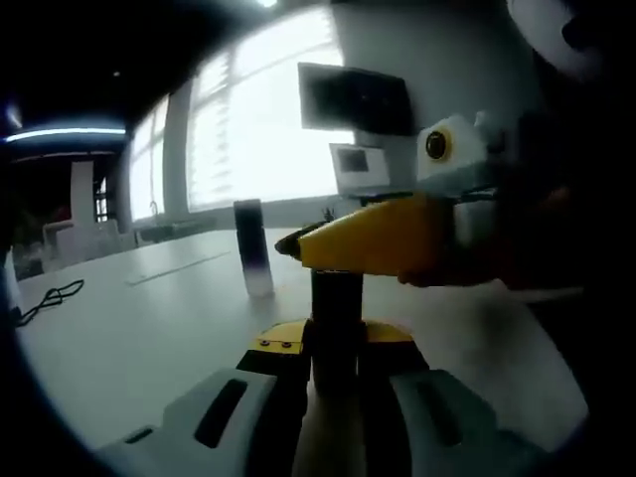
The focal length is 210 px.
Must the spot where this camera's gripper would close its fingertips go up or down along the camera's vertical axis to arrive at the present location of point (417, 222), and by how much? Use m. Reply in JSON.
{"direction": "up", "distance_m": 0.054}

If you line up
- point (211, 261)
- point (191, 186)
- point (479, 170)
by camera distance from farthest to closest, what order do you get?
point (191, 186), point (211, 261), point (479, 170)

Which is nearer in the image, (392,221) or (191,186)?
(392,221)

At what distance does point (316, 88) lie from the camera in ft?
2.711

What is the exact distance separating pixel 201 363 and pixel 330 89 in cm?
107.5

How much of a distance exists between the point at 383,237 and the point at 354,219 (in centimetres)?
1.4

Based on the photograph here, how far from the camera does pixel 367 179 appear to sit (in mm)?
1041

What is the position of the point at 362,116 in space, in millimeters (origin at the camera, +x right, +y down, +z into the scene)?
(184, -566, 924)

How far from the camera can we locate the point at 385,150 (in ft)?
3.774

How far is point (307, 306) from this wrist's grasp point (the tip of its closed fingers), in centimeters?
12.4

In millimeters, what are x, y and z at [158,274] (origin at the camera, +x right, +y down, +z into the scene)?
(-398, 104, 381)

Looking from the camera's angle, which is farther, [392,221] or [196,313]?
[196,313]

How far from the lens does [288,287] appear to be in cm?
30.0

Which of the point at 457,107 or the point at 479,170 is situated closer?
the point at 479,170

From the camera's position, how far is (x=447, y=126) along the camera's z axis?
0.122 metres

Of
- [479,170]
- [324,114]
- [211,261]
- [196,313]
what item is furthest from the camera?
[324,114]

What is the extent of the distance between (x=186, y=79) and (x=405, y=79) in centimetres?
257.3

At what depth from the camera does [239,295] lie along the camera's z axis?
0.278m

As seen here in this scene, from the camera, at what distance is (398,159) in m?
1.136

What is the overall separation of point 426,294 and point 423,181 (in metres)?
0.133

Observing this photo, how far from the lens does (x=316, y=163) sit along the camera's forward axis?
53.53 inches

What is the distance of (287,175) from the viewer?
4.768ft

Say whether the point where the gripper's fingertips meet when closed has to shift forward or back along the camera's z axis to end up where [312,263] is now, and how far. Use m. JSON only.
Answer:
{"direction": "back", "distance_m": 0.032}

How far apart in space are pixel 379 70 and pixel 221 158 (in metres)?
1.486

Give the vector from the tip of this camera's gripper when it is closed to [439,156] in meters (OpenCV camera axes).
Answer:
(0.088, -0.106, 0.010)

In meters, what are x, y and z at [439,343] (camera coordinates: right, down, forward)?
(0.090, 0.088, 0.131)

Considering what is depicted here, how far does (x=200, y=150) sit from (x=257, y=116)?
2.590 ft
